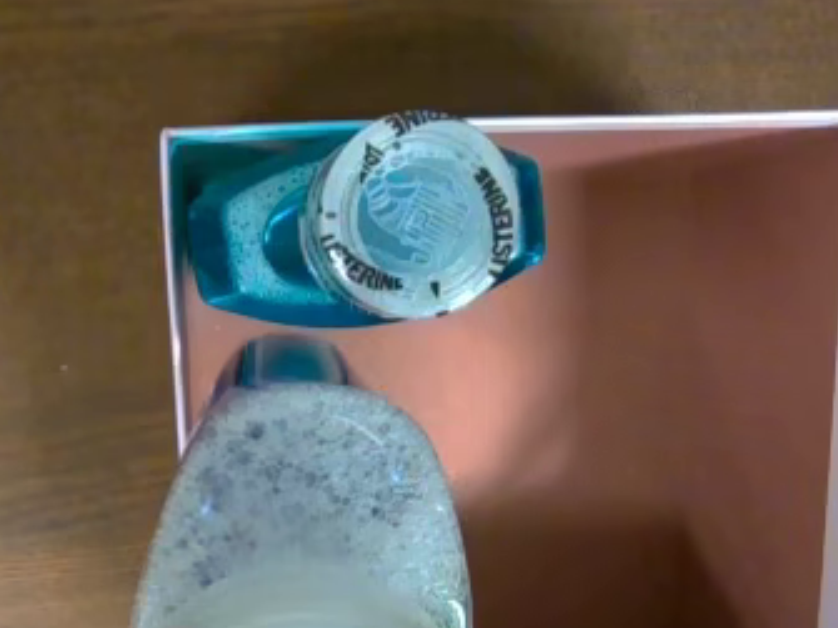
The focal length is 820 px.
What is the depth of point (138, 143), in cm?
28.5
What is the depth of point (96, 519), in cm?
30.6
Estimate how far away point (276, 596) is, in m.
0.089
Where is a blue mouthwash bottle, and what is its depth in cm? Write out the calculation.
Position in the image: (371, 226)
Edges: (354, 136), (378, 322)
Size in pixels = √((378 − 354)² + (322 − 136)²) = 188 px
Physical size ≈ 2.8 cm
Distance = focal length × physical size ÷ size in pixels = 820 × 2.8 ÷ 188 = 12.2 cm
